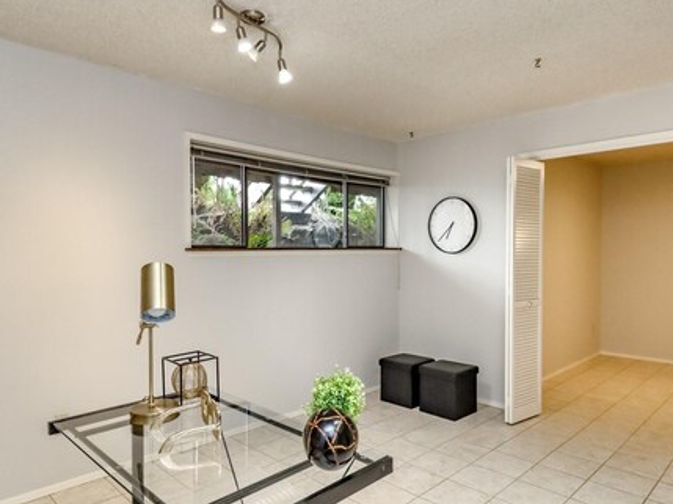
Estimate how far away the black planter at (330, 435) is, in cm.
161.4
